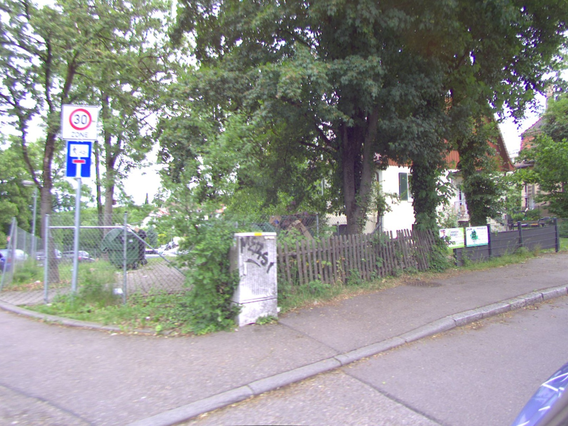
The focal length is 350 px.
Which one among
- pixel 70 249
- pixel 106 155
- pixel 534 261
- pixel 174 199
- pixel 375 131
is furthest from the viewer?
pixel 70 249

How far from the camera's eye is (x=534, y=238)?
1133cm

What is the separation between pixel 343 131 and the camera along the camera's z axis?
7.88 m

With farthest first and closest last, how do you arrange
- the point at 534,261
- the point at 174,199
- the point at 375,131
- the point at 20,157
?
the point at 534,261
the point at 20,157
the point at 375,131
the point at 174,199

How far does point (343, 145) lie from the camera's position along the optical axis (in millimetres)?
8105

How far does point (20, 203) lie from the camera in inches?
1633

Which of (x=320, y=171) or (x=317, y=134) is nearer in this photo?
(x=317, y=134)

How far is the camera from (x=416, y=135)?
22.8 ft

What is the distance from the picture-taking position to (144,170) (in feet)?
14.3

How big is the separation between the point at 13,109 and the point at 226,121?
7.13m

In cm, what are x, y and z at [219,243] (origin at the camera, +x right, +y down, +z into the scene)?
(-81, 37, 437)

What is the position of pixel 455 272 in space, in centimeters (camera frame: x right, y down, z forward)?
(367, 123, 769)

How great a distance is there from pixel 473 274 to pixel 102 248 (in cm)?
1052

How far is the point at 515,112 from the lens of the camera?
9.03m

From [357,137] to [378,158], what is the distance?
64 cm

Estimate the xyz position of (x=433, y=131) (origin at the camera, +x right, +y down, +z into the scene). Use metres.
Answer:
(2.92, -1.52, 6.98)

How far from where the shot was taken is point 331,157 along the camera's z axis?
940 cm

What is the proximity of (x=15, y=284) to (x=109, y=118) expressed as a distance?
6316mm

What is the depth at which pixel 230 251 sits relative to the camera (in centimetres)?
469

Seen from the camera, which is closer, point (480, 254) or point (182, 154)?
point (182, 154)

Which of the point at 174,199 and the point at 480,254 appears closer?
the point at 174,199

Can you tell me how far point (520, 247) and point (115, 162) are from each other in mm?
19642

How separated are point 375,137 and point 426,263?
293cm
